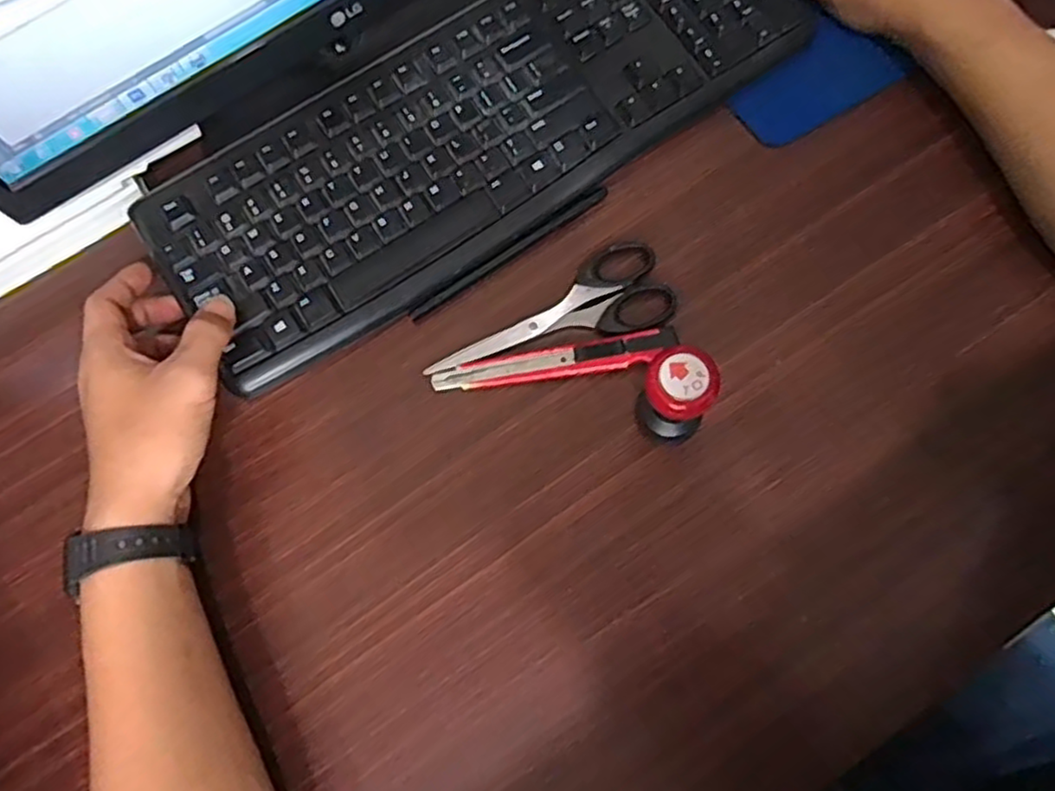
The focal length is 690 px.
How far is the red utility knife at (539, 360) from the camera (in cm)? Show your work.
Edge pixels: (431, 385), (679, 341)
Physical size across the view ~ 14.8 cm
Apparent size = sqrt((679 - 431)**2 + (385 - 341)**2) = 252 px
Distance from the camera = focal length * physical size / apparent size = 690 * 14.8 / 252 = 40.5 cm
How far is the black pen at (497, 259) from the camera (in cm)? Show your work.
Edge pixels: (410, 318), (607, 187)
Physical size across the view ~ 14.9 cm
Apparent size = sqrt((607 - 410)**2 + (318 - 187)**2) = 237 px
Distance from the camera = focal length * physical size / apparent size = 690 * 14.9 / 237 = 43.4 cm
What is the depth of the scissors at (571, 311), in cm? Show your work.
Edge pixels: (423, 371), (672, 314)
Physical size across the view ~ 15.5 cm
Apparent size = sqrt((672 - 423)**2 + (371 - 314)**2) = 255 px
Distance from the camera = focal length * physical size / apparent size = 690 * 15.5 / 255 = 41.9 cm
